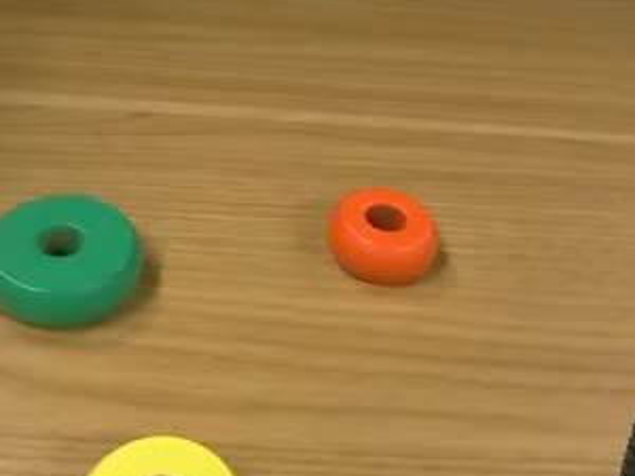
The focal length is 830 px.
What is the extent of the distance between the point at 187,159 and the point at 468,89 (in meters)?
0.172

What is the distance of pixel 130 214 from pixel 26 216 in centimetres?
5.0

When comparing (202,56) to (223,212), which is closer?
(223,212)

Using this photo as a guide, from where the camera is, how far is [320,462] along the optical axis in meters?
0.270

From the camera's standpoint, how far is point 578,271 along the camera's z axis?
35.9cm

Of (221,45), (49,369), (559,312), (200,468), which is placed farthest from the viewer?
(221,45)

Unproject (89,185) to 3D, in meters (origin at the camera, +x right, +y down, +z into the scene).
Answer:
(-0.101, -0.023, 0.355)

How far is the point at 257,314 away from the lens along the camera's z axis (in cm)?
31.3

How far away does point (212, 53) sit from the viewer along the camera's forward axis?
0.454 metres

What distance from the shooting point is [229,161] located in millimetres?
381

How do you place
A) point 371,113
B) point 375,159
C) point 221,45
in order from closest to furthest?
point 375,159 → point 371,113 → point 221,45

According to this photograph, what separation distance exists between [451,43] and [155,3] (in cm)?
18.3

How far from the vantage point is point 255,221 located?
35.2 centimetres

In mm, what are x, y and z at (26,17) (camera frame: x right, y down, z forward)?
(-171, -129, 459)

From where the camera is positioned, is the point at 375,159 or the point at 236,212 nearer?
the point at 236,212

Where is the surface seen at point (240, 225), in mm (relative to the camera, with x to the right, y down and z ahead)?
(-33, -6, 350)

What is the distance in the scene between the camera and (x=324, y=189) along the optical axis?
376 mm

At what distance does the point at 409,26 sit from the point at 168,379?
309 millimetres

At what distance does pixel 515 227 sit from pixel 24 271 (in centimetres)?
21.2

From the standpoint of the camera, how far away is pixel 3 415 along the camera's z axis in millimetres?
263

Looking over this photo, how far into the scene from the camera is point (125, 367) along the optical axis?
0.937 feet

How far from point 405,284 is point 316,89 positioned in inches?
5.77

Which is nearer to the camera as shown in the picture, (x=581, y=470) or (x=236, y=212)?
(x=581, y=470)
